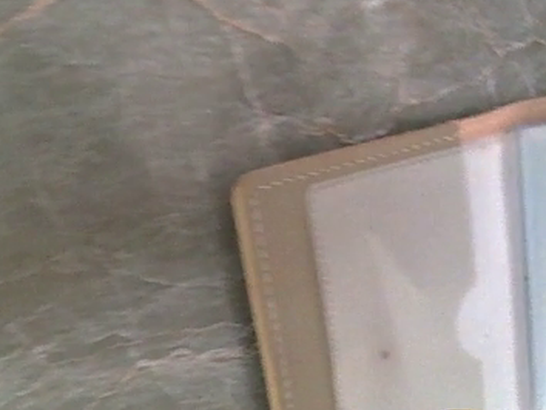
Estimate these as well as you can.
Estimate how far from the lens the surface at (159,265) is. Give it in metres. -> Approximately 0.138 m.
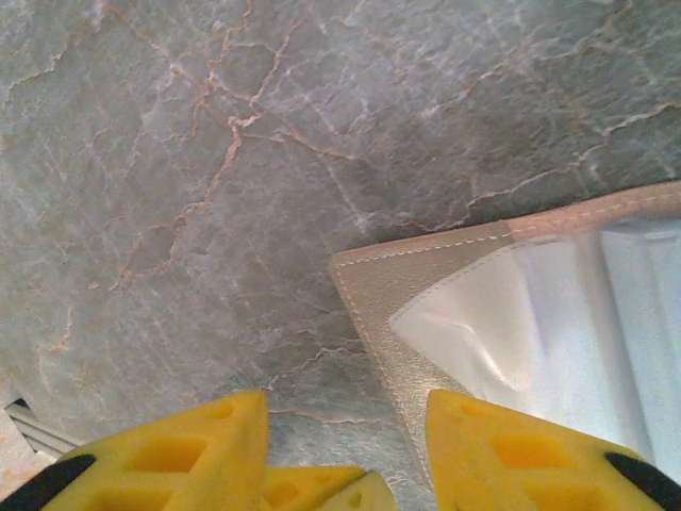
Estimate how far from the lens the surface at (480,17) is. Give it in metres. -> Approximately 0.091 m.
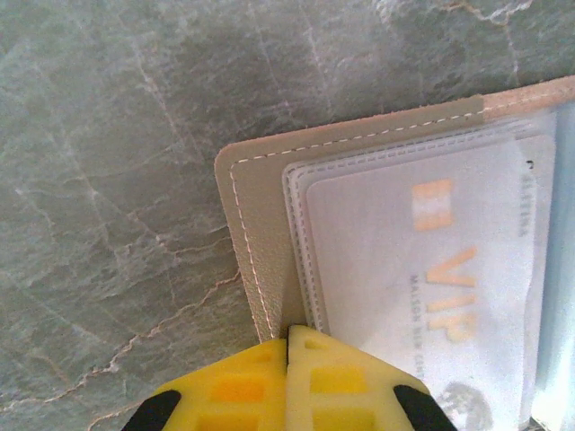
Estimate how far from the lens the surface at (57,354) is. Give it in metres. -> Approximately 0.089 m.
